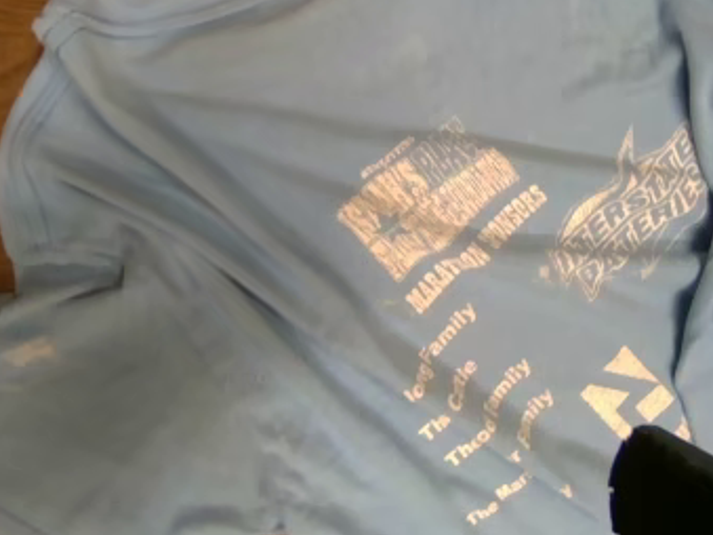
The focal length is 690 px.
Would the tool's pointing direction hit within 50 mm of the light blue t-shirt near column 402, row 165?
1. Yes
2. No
2. No
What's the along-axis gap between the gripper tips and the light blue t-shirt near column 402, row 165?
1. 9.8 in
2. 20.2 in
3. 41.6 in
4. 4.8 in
1. 9.8 in
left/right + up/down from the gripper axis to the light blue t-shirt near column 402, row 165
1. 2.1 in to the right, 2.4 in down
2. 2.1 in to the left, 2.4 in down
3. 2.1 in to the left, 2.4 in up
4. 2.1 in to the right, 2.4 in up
1. 2.1 in to the right, 2.4 in down
